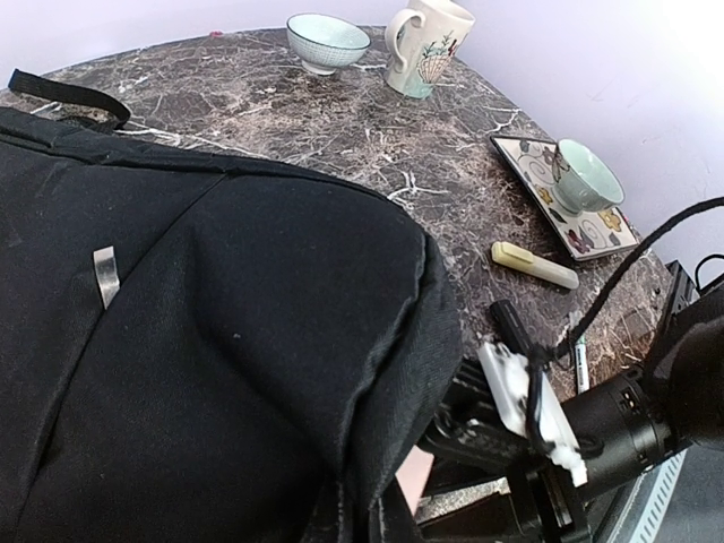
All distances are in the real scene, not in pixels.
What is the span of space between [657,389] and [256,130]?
0.394 m

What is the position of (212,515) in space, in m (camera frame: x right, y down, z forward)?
(-0.039, 0.067, 0.088)

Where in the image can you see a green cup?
(588, 174)

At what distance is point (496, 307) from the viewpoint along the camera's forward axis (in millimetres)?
331

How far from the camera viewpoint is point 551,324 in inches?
13.95

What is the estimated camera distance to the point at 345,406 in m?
0.096

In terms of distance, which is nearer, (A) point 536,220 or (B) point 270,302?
(B) point 270,302

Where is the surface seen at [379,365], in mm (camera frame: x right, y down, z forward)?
(8, 26, 105)

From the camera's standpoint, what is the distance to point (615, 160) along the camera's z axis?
1.924 ft

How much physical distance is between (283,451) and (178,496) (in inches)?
1.33

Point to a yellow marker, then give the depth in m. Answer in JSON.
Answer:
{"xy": [534, 266], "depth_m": 0.372}

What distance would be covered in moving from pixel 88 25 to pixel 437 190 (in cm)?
49.3

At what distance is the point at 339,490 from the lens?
0.076 m

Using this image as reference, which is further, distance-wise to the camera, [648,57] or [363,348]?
[648,57]

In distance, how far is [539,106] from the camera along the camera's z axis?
66.8 cm

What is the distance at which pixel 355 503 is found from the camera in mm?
74

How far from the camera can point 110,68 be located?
14.53 inches

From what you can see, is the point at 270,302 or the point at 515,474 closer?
the point at 270,302

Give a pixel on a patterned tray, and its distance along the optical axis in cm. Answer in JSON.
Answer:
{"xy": [532, 158], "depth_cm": 50.3}
